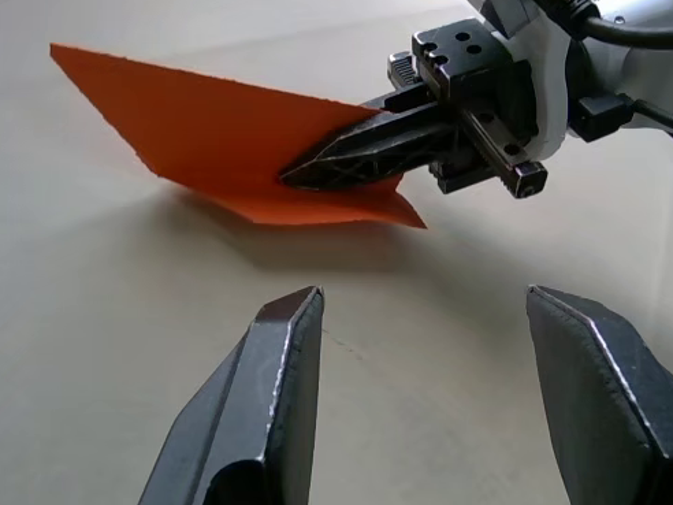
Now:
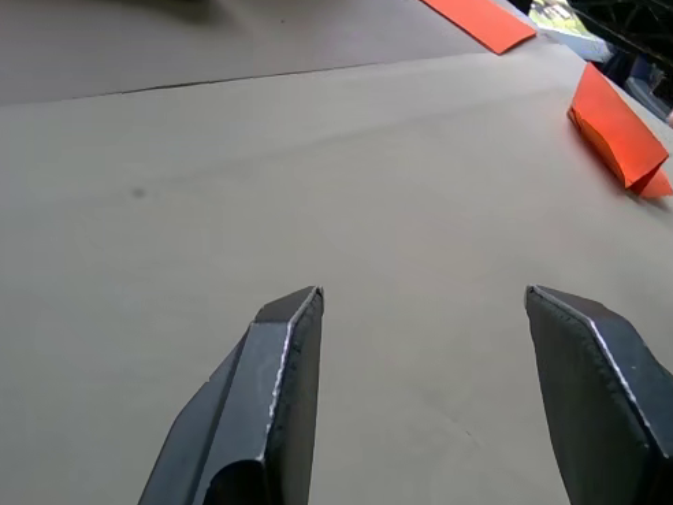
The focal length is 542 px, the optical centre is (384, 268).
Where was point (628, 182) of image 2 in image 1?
hidden
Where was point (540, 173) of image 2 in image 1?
hidden
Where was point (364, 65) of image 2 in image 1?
out of view
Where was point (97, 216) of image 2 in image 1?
out of view
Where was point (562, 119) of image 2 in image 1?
hidden
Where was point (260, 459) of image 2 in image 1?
on the gripper
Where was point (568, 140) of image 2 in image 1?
hidden
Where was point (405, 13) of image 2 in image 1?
out of view
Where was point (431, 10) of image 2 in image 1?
out of view
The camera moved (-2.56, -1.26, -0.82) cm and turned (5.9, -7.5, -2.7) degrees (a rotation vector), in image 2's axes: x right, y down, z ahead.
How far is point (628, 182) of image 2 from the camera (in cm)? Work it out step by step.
Match in image 1: hidden, so can't triangulate
Depth ≈ 43.7 cm
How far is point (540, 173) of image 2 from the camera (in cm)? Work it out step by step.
Match in image 1: hidden, so can't triangulate
Depth ≈ 40.3 cm
